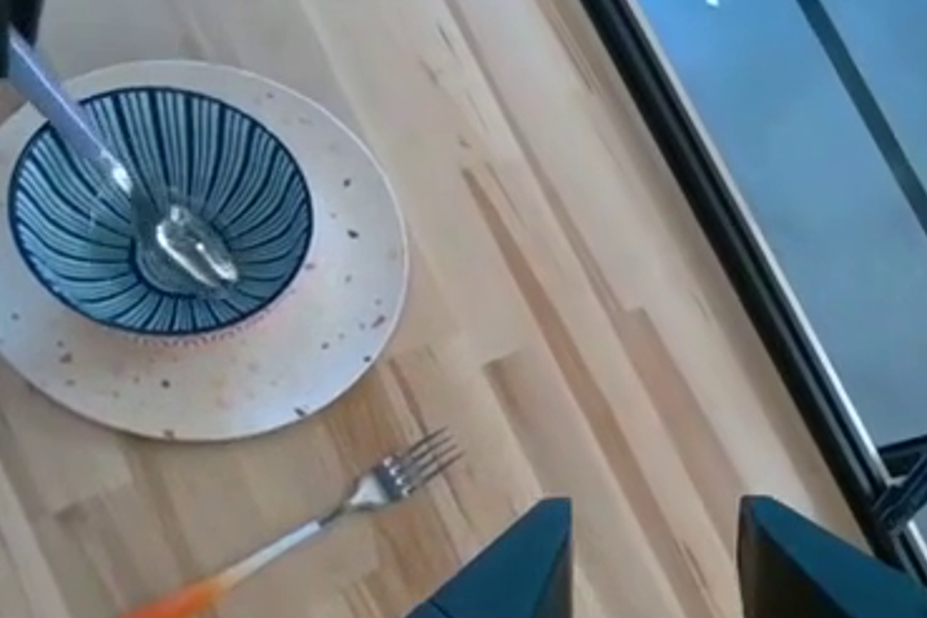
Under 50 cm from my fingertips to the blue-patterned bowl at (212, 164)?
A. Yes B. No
A
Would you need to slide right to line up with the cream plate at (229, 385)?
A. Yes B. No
B
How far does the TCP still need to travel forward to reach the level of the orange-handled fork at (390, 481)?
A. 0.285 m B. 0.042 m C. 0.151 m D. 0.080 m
A
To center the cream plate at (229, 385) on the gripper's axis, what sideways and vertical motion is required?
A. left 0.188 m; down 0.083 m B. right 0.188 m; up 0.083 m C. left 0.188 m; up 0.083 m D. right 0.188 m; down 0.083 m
A
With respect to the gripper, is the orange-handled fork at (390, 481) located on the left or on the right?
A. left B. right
A
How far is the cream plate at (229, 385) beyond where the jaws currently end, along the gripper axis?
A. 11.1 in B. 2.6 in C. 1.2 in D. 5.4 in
A
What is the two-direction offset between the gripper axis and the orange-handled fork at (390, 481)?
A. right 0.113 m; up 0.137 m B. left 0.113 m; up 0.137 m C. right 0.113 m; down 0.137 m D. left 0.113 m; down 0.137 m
D
